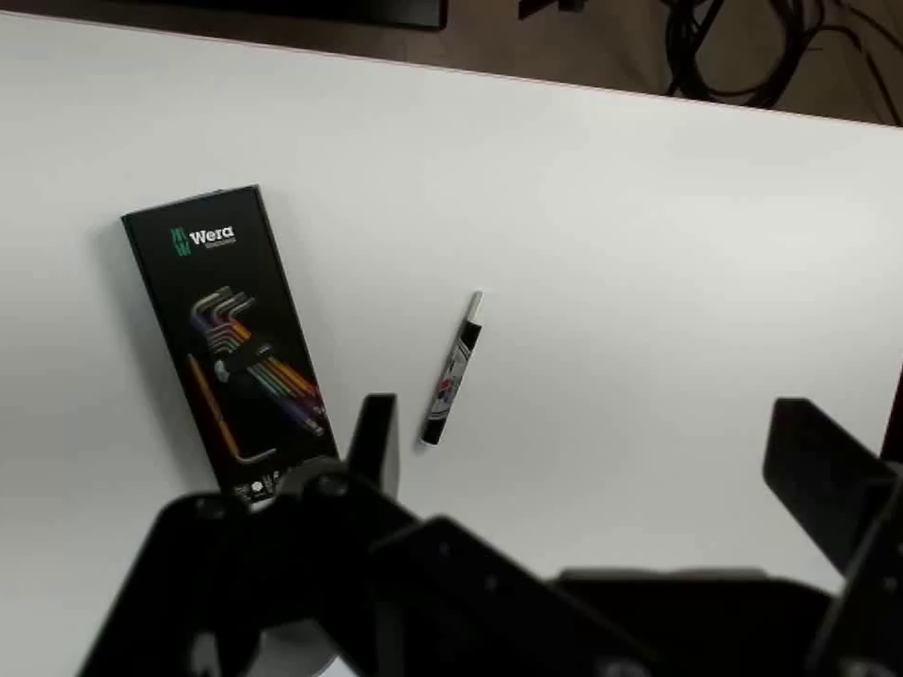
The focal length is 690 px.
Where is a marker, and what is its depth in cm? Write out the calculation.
Position in the image: (465, 344)
Endpoints: (427, 443), (483, 293)
Size in the image = √((483 - 427)² + (443 - 293)²) = 160 px
Physical size ≈ 14.3 cm
Depth = focal length · physical size / size in the image = 690 · 14.3 / 160 = 61.7 cm
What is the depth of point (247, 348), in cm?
53.0
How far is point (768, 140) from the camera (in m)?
0.636
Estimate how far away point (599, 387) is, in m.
0.658
